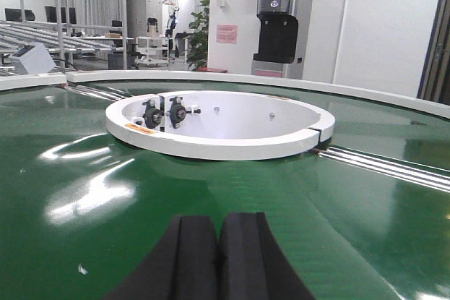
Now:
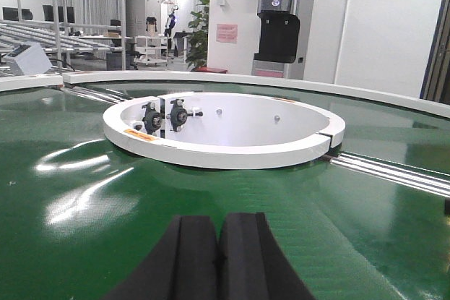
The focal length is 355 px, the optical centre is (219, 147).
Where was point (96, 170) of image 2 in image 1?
[99, 161]
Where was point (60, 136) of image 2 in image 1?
[65, 131]
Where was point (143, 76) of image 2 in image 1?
[144, 75]
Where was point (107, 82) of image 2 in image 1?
[109, 81]
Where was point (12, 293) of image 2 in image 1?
[26, 262]
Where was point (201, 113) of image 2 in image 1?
[199, 111]
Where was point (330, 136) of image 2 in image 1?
[319, 131]
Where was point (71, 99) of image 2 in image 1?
[74, 97]
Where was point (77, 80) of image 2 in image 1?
[80, 79]
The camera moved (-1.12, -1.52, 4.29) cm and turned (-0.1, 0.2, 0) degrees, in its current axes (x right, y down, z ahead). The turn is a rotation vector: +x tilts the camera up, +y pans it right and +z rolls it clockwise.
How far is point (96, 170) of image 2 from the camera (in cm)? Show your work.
Same point in image 1: (99, 161)
Lens distortion: small
Corrected for the turn = (99, 161) rotated by (0.1, -0.2, 0) degrees = (98, 160)
Disparity in y = 160 − 170 = -10 px
Pixels from centre = 160 − 147 = 13 px
Depth = (focal length × move down − pixels from centre × move ahead) ÷ disparity = (355 × (-1.52) − 13 × 4.29) ÷ (-10) = (-539.6 − 55.77) ÷ (-10) = -595.37 ÷ (-10) = 59.5 cm
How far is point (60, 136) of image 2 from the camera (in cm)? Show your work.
Same point in image 1: (65, 131)
Lens distortion: small
Corrected for the turn = (65, 131) rotated by (0.1, -0.2, 0) degrees = (64, 130)
Disparity in y = 130 − 136 = -6 px, too small to triangulate
Depth ≈ 76.3 cm
